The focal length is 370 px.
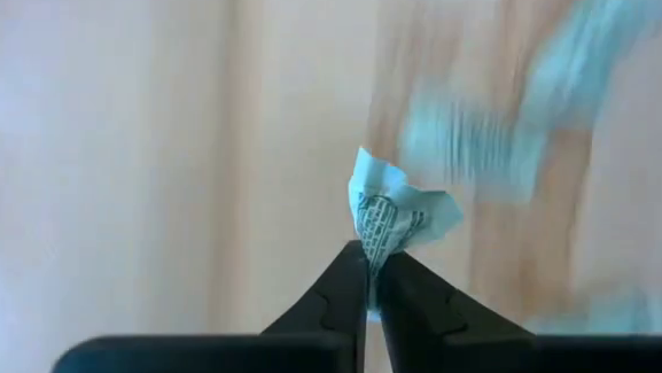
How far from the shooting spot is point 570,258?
14.7 cm

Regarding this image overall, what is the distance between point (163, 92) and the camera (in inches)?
5.63

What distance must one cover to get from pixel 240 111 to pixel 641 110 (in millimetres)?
156

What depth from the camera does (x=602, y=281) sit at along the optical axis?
0.148 metres

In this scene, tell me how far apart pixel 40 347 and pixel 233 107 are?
126 millimetres

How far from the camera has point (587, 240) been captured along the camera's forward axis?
0.146 meters

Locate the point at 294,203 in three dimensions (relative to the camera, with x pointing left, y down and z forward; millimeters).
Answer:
(14, 7, 146)

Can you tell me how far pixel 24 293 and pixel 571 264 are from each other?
22.1cm

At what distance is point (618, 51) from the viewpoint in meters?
0.139

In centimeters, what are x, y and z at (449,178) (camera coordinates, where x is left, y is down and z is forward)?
(-4.6, -0.3, 14.5)

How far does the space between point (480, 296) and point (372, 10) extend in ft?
0.393

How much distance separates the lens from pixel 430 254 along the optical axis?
5.80 inches

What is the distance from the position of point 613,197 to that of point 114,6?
20.7 centimetres

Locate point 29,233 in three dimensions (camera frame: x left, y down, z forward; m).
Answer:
(0.119, 0.019, 0.148)

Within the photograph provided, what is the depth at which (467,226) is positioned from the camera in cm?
14.6

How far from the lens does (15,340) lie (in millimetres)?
151

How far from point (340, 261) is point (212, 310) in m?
0.084

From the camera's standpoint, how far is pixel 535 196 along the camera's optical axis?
0.145 meters
